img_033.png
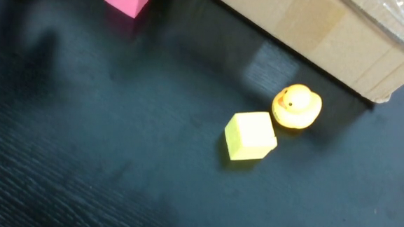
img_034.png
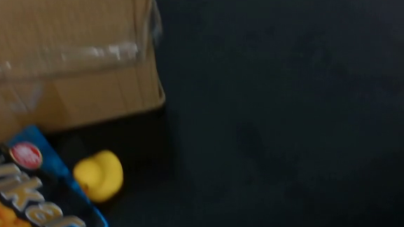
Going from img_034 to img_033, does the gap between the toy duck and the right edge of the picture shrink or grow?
shrink
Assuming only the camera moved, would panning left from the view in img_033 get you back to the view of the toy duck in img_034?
no
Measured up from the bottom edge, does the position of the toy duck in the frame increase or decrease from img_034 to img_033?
increase
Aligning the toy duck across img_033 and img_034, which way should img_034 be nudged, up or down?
up
